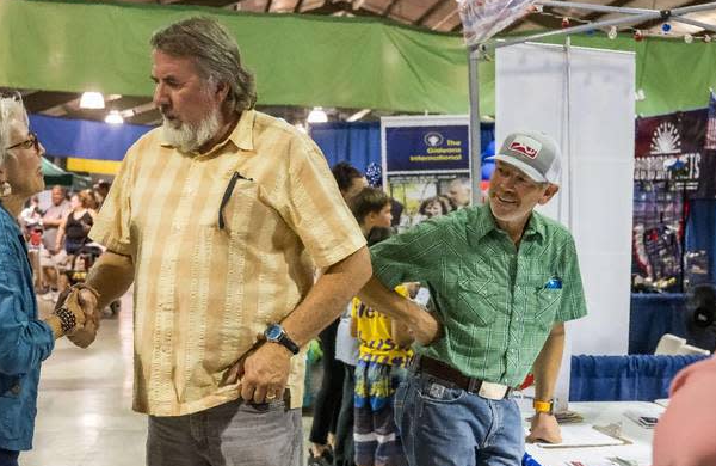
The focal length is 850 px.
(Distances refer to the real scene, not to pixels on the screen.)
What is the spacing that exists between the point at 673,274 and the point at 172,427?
19.3ft

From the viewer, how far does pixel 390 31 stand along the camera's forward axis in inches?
270

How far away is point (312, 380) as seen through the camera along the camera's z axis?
20.0 ft

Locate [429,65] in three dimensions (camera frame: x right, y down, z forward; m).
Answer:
(0.56, -1.35, 7.05)

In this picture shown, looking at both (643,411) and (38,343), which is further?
(643,411)

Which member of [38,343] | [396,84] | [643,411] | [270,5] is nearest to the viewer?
[38,343]

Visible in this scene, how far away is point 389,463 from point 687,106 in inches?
192

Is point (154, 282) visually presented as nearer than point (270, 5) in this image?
Yes

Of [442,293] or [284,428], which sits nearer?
[284,428]

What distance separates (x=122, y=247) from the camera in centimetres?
225

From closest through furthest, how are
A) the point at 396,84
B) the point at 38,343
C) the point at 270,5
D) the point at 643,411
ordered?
the point at 38,343 → the point at 643,411 → the point at 396,84 → the point at 270,5

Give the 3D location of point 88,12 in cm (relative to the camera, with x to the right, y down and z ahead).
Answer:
(-203, -166, 636)

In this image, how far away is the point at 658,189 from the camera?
281 inches

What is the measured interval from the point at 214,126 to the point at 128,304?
11701 mm

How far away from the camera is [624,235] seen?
394 centimetres

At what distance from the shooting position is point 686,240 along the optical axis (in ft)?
22.7

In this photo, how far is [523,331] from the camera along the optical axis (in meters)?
2.56

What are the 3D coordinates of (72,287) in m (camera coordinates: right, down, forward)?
(-0.77, 0.15, 2.22)

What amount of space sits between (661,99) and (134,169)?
6.19 m

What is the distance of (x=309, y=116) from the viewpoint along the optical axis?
15.3 metres

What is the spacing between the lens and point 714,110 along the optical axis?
21.2 feet

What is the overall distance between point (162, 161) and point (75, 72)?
463cm

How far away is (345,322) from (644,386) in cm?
151
